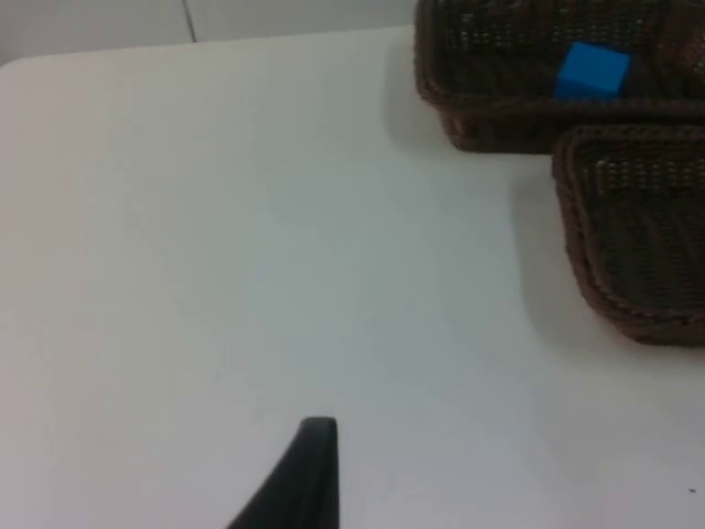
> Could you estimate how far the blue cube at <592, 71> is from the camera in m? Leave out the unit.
0.567
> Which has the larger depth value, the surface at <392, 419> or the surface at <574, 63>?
surface at <574, 63>
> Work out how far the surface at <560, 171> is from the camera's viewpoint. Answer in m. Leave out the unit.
0.495
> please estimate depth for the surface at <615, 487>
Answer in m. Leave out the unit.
0.403
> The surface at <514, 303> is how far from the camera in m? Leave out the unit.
0.494
